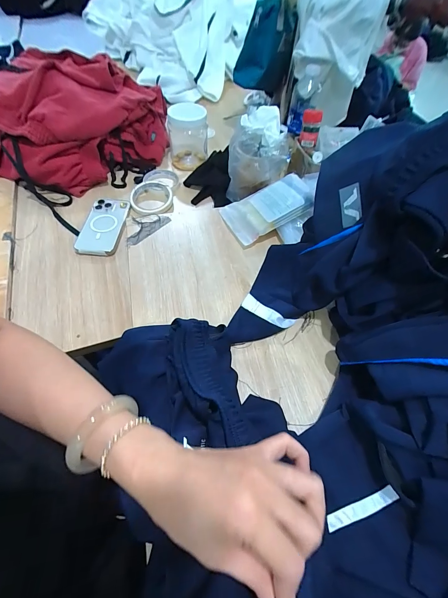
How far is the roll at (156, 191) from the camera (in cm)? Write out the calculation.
Opposite edges: (129, 197), (173, 197)
Physical span parallel to the image plane ≈ 9.9 cm
Apparent span = 173 − 129 = 44 px
Focal length ≈ 280 px
Depth = focal length × physical span / apparent span = 280 × 9.9 / 44 = 63.0 cm
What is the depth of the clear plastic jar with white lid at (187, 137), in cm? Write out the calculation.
Opposite edges: (185, 102), (191, 171)
Physical span parallel to the image plane ≈ 17.4 cm
Apparent span = √((191 − 185)² + (171 − 102)²) = 69 px
Depth = focal length × physical span / apparent span = 280 × 17.4 / 69 = 70.6 cm
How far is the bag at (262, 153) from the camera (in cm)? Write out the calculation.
Opposite edges: (260, 106), (256, 192)
Physical span parallel to the image plane ≈ 16.9 cm
Apparent span = √((260 − 256)² + (192 − 106)²) = 86 px
Depth = focal length × physical span / apparent span = 280 × 16.9 / 86 = 55.0 cm
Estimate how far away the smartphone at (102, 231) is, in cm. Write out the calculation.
Opposite edges: (111, 199), (92, 255)
Physical span parallel to the image plane ≈ 12.5 cm
Apparent span = √((111 − 92)² + (255 − 199)²) = 59 px
Depth = focal length × physical span / apparent span = 280 × 12.5 / 59 = 59.3 cm
